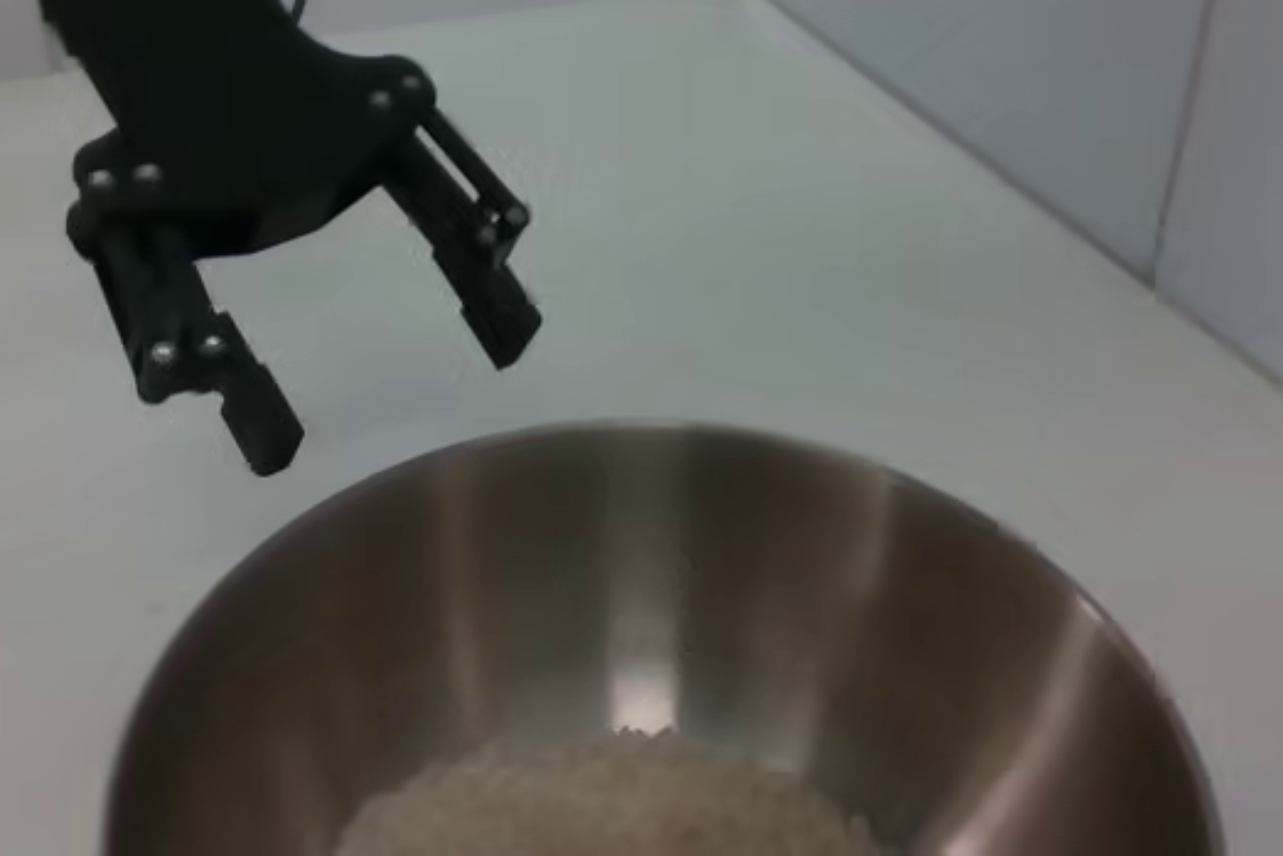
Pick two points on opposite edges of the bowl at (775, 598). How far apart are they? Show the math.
Actual span: about 21.5 cm
Edge pixels: (175, 640), (1126, 640)
Span in the image = 1126 - 175 = 951 px
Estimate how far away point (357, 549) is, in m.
0.39
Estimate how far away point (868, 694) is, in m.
0.39
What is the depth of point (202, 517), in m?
0.51
